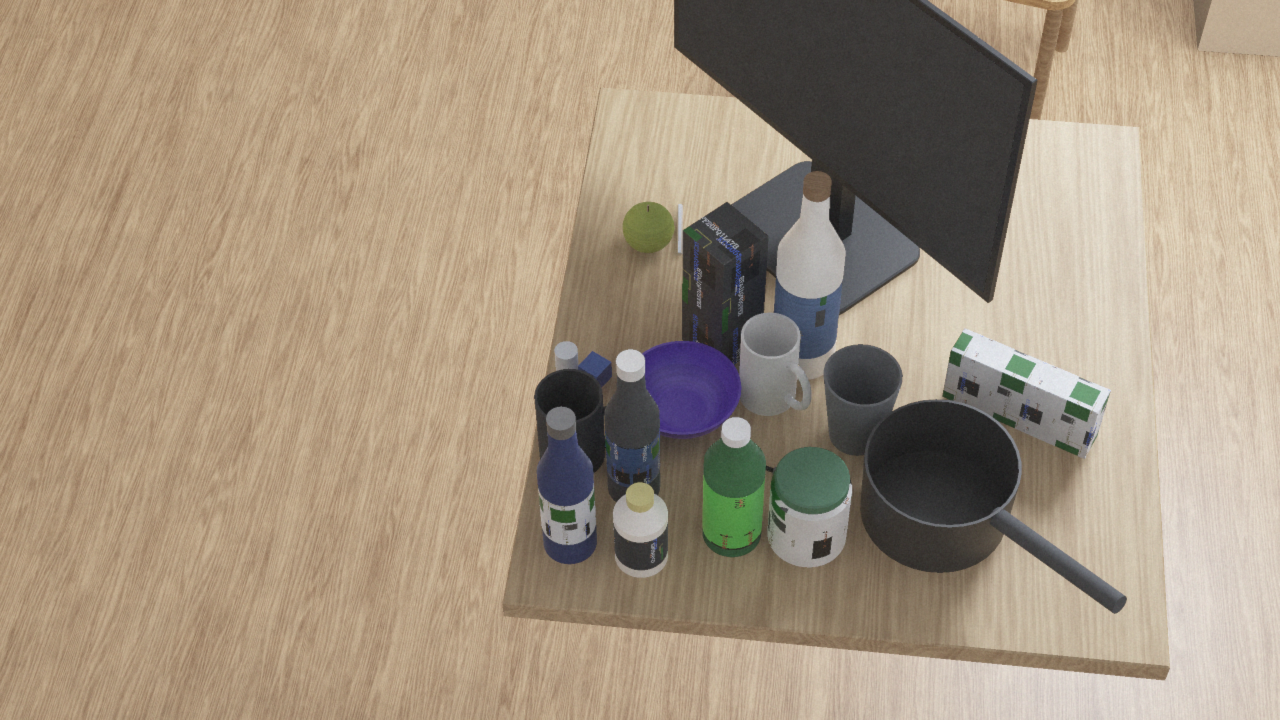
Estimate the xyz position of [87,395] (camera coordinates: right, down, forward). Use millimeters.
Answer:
(-976, 63, 3406)

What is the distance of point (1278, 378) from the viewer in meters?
3.394

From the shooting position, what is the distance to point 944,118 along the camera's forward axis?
81.34 inches

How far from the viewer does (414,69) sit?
3909 millimetres

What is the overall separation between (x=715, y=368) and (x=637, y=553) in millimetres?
286

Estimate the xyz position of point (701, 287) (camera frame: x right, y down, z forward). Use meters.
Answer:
(0.070, -0.083, 2.210)

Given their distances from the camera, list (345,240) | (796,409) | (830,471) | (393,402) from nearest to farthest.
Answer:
(830,471) → (796,409) → (393,402) → (345,240)

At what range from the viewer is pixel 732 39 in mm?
2329

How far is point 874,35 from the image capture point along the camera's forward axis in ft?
6.854

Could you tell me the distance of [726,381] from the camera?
225.5 cm

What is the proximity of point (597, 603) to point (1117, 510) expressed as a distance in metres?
0.594

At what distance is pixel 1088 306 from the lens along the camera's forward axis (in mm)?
2351

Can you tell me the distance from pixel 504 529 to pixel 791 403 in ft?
3.587

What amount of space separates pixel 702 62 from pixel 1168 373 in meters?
1.365

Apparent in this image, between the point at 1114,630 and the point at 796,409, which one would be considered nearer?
the point at 1114,630

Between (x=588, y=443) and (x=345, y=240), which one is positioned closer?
(x=588, y=443)

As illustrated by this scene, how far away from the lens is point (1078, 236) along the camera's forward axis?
2421mm
